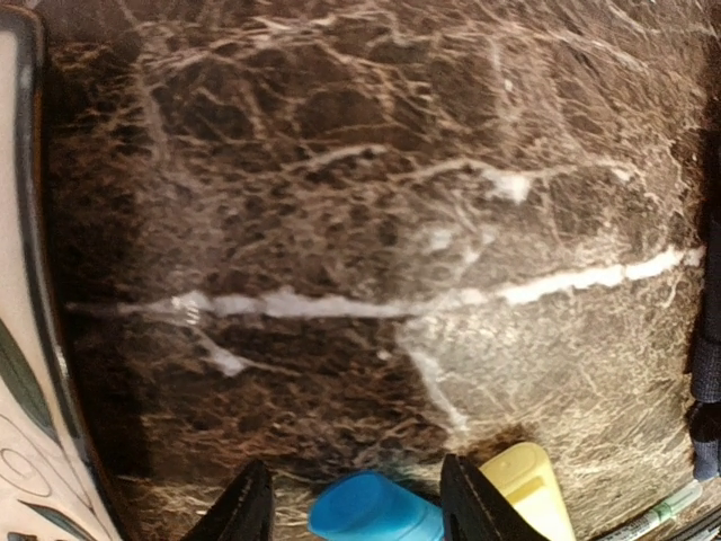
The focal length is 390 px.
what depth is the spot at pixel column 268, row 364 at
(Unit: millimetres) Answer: Around 81 millimetres
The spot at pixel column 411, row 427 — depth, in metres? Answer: Around 0.09 metres
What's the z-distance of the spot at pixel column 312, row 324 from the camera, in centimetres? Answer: Around 8 centimetres
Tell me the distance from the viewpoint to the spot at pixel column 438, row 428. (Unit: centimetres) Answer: Around 9 centimetres
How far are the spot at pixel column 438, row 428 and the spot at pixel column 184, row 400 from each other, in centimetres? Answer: Around 6 centimetres
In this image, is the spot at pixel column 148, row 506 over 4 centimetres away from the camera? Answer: Yes
